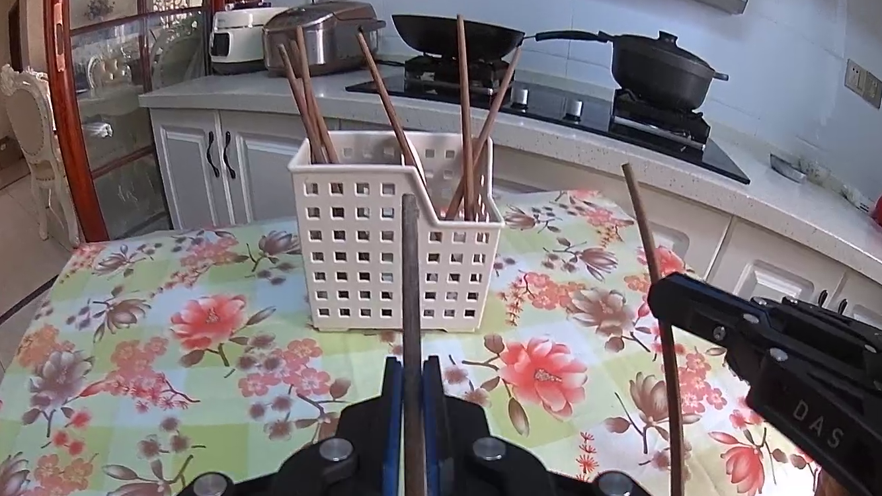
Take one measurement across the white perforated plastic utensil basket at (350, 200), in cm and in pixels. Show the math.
True size ≈ 14.2 cm
Edge pixels: (299, 230), (500, 231)
Size in pixels = √((500 − 299)² + (231 − 230)²) = 201 px
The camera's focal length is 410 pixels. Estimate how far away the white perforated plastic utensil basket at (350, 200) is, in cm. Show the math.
Distance = focal length × true size ÷ size in pixels = 410 × 14.2 ÷ 201 = 29.0 cm
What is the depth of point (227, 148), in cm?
93.9
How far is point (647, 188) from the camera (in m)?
0.554
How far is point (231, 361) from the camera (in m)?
0.302
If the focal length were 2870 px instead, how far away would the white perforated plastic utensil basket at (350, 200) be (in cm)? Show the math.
Distance = focal length × true size ÷ size in pixels = 2870 × 14.2 ÷ 201 = 202.8 cm
